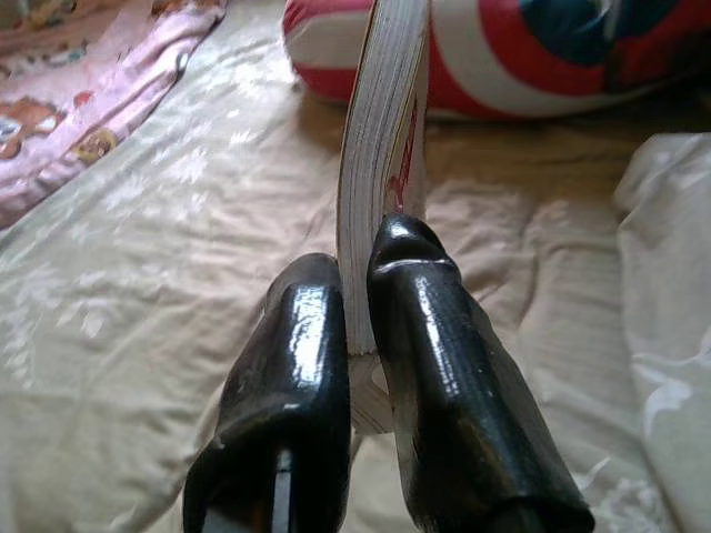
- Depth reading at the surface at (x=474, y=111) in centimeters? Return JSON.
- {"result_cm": 64.7}
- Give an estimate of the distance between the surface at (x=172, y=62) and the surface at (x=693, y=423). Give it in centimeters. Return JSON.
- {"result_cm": 103.7}
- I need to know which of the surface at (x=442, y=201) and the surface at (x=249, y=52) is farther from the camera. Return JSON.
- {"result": "surface at (x=249, y=52)"}
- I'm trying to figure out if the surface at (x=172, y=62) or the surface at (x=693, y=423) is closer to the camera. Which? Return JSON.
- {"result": "surface at (x=693, y=423)"}
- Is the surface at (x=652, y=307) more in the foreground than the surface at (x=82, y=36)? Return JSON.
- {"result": true}
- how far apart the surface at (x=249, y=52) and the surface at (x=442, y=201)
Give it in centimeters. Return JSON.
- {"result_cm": 67.3}
